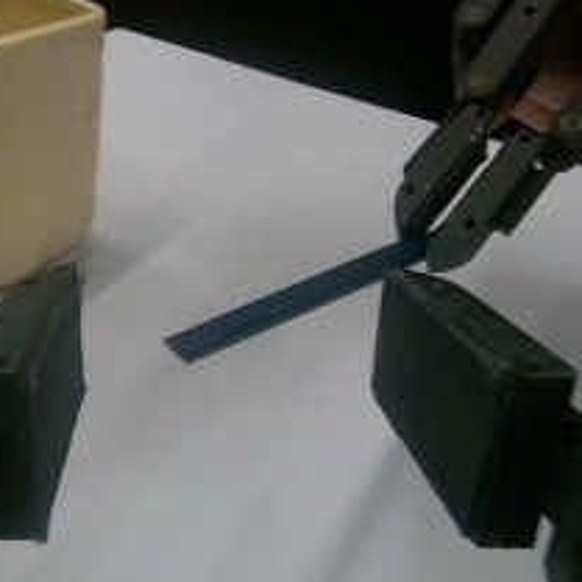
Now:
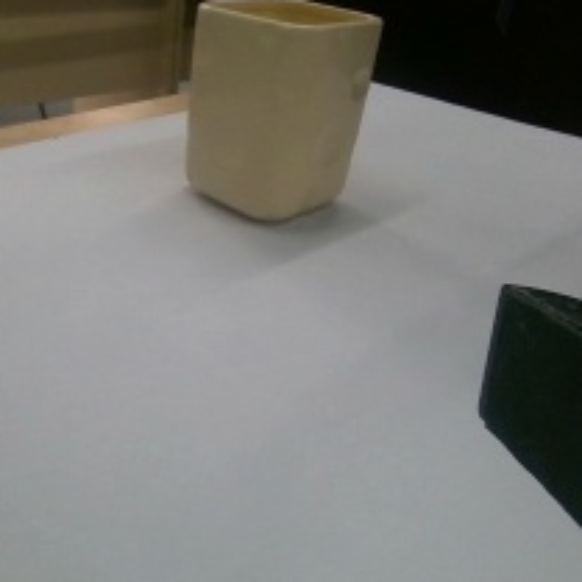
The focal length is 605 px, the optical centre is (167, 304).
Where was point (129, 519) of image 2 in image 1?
out of view
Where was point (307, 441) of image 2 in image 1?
out of view
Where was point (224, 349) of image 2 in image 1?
out of view
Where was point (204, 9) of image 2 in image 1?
out of view
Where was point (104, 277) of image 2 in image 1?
out of view
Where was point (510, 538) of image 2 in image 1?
out of view
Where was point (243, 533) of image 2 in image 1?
out of view
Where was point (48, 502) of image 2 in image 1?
out of view
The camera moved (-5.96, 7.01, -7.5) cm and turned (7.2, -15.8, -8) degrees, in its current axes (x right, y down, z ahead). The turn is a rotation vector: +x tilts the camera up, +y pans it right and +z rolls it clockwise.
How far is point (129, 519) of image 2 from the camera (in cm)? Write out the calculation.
Same point in image 1: out of view, so can't triangulate
Depth ≈ 18.5 cm
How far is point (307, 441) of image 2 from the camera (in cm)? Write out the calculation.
Same point in image 1: out of view, so can't triangulate
Depth ≈ 21.6 cm
